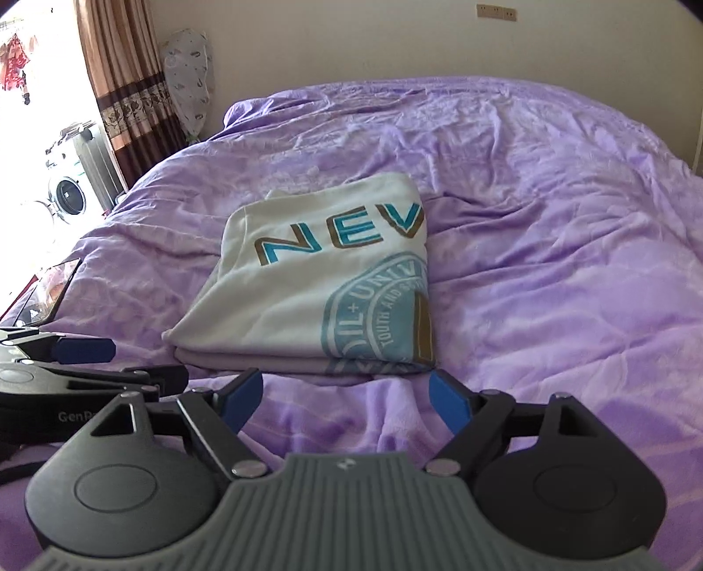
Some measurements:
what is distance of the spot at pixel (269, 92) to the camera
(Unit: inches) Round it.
68 in
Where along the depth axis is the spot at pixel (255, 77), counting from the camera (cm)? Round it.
167 cm
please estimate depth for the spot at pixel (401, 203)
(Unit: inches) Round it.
16 in
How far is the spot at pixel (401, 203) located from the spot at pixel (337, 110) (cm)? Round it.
57 cm
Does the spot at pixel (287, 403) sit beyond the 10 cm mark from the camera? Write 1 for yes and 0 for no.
1
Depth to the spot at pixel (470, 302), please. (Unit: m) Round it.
0.28 m
